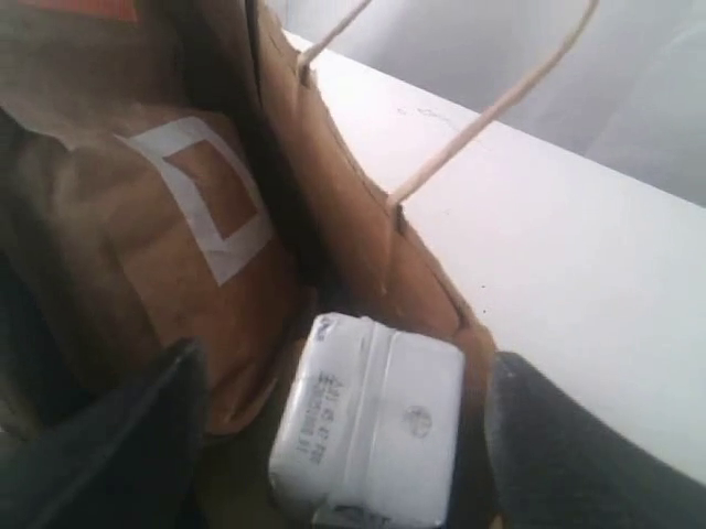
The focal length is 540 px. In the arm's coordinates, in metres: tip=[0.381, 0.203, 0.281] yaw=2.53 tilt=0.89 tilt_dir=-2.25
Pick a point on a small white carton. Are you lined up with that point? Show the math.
Small white carton: at (370, 423)
Where the gripper would land, going straight down: (339, 409)
Gap right in the image ≈ 0.008 m
Gap up in the image ≈ -0.003 m
Image right, in the arm's axes = (cos(yaw), sin(yaw)) = (cos(2.53), sin(2.53)) = (-0.819, 0.574)
Image up, in the arm's axes = (-sin(yaw), cos(yaw)) = (-0.574, -0.819)
Move = gap right × image right + gap up × image up = 0.008 × (-0.819, 0.574) + (-0.003) × (-0.574, -0.819) = (-0.005, 0.007) m
Target = tip + move = (0.381, 0.203) + (-0.005, 0.007) = (0.376, 0.210) m
Length of the move = √((-0.005)² + 0.007²) = 0.009 m
Lined up (within 0.02 m)? 0.009 < 0.02, so yes
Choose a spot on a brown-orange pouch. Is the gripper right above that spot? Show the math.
Brown-orange pouch: at (145, 244)
Where the gripper would land, going straight down: (339, 409)
Gap right in the image ≈ -0.065 m
Gap up in the image ≈ 0.060 m
Image right, in the arm's axes = (cos(yaw), sin(yaw)) = (cos(2.53), sin(2.53)) = (-0.819, 0.574)
Image up, in the arm's axes = (-sin(yaw), cos(yaw)) = (-0.574, -0.819)
Move = gap right × image right + gap up × image up = -0.065 × (-0.819, 0.574) + 0.060 × (-0.574, -0.819) = (0.019, -0.086) m
Target = tip + move = (0.381, 0.203) + (0.019, -0.086) = (0.400, 0.117) m
Length of the move = √(0.019² + (-0.086)²) = 0.088 m
Lined up (within 0.02 m)? 0.088 ≥ 0.02, so no
